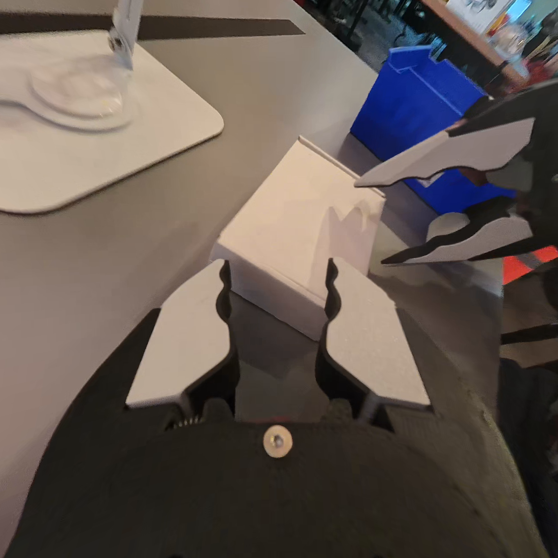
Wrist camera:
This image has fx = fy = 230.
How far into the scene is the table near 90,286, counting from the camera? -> 156 millimetres.
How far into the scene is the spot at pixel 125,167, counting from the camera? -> 199 millimetres.
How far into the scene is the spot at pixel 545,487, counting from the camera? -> 200 millimetres.
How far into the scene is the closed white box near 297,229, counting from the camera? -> 172 millimetres.
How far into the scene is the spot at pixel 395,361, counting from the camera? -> 70 millimetres.
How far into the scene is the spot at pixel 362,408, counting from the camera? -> 64 millimetres.
